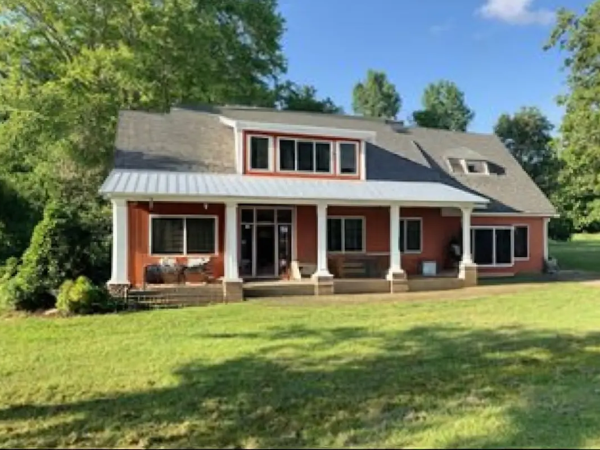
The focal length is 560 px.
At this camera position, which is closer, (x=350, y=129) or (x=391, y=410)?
(x=391, y=410)

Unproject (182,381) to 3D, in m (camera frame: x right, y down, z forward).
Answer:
(-1.51, 2.01, 7.24)

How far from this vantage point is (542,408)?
19.4ft

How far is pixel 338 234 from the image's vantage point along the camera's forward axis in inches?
784

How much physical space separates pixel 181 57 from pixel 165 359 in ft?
74.3

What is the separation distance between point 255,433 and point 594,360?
5.38 meters

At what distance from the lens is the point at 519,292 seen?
16.5m

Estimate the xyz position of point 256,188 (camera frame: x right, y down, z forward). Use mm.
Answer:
(-1324, -1127, 17201)

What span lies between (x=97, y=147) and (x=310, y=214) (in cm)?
1053

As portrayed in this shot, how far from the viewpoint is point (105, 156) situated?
2428cm

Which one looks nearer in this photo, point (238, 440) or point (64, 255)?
point (238, 440)

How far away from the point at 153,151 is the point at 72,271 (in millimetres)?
6267

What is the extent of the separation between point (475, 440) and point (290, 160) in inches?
586

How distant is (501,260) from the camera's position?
22.7 m

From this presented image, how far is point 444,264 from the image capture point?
70.3 ft

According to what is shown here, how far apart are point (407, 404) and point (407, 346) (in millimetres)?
3143

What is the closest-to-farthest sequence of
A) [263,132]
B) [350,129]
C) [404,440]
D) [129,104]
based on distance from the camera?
1. [404,440]
2. [263,132]
3. [350,129]
4. [129,104]

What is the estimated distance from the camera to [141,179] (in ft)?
54.4

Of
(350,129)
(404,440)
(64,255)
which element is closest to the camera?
(404,440)

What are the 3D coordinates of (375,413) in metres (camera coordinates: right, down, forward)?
(0.78, 1.96, 5.84)

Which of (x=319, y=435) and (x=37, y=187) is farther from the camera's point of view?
(x=37, y=187)

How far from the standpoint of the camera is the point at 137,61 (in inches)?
1033

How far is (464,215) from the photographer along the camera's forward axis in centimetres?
1896
